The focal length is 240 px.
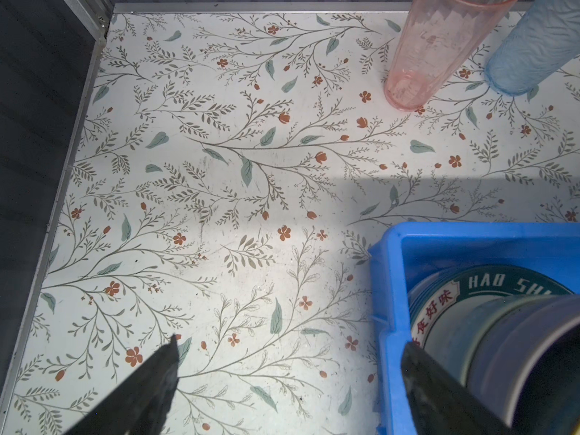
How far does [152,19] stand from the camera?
38.1 centimetres

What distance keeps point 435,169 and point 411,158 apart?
0.103 ft

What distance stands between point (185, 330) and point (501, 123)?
0.467 meters

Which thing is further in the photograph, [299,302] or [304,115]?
[304,115]

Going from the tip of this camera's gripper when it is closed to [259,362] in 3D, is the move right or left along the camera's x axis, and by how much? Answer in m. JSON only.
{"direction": "left", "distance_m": 0.031}

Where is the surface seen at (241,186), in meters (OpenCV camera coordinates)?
(-0.062, -0.037, 0.311)

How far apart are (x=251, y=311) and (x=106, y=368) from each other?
164mm

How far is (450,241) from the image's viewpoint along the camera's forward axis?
8.05 inches

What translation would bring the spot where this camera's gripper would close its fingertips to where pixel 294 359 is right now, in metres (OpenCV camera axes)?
(0.007, 0.091, 0.168)

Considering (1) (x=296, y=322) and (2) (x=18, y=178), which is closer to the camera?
(1) (x=296, y=322)

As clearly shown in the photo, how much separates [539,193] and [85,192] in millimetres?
570

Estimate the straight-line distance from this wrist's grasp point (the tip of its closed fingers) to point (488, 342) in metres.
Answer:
0.146

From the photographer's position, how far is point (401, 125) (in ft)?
1.084

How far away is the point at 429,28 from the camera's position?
232 mm

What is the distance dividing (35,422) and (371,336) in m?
0.360

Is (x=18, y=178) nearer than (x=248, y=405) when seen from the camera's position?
No

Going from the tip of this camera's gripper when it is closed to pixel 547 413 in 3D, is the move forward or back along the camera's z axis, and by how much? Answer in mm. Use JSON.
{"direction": "forward", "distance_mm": 27}

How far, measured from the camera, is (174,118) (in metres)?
0.337

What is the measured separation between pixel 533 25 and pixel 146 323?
20.96 inches

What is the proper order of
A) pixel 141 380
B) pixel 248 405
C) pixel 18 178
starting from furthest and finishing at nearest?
1. pixel 18 178
2. pixel 248 405
3. pixel 141 380

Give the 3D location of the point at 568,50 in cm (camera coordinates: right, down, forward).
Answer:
(30.4, -17.1, 27.0)

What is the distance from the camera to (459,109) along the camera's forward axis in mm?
336

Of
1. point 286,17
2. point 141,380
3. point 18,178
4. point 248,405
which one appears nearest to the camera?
point 141,380

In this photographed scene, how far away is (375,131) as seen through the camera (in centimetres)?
32.9

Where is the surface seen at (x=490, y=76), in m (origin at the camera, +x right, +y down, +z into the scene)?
(0.275, -0.181, 0.339)

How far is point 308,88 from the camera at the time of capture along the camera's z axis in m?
0.346

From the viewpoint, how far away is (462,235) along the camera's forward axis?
0.637 ft
